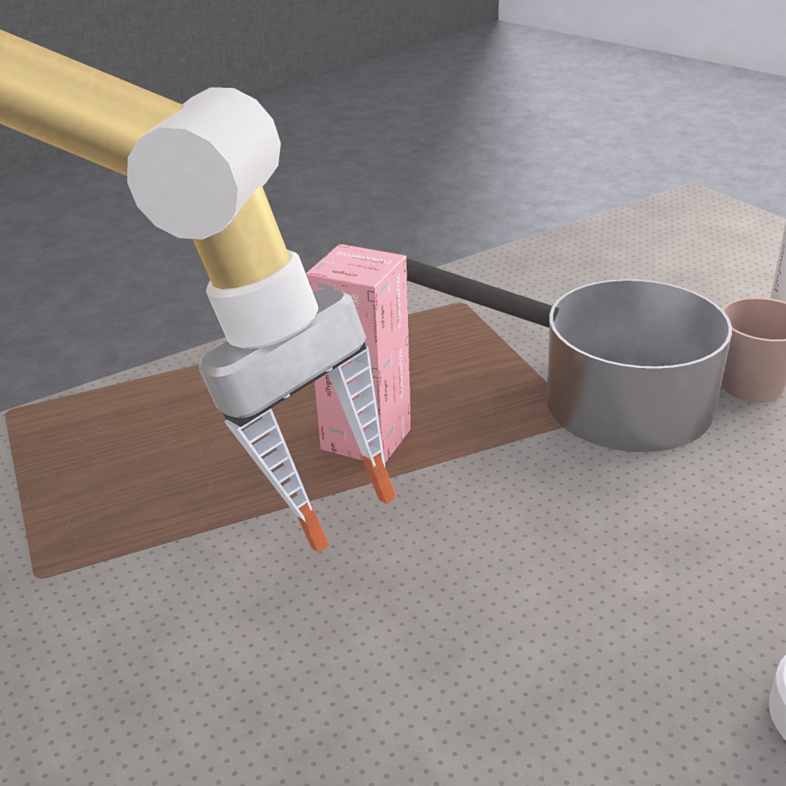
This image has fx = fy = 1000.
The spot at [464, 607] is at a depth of 789mm.
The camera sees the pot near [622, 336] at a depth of 1062mm.
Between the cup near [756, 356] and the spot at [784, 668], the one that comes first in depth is the spot at [784, 668].
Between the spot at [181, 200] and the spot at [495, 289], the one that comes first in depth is the spot at [181, 200].
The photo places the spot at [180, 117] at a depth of 551mm.
